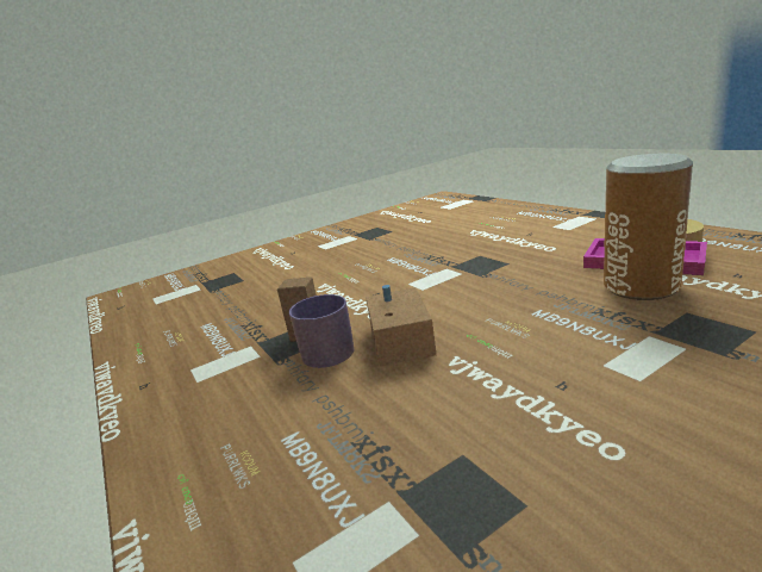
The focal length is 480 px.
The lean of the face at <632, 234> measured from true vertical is 0 degrees.
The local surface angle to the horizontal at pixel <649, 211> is 90 degrees.
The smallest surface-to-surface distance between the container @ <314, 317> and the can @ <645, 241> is 24.9 centimeters.
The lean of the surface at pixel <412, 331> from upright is 0 degrees.
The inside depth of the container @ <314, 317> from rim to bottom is 4.6 centimeters.
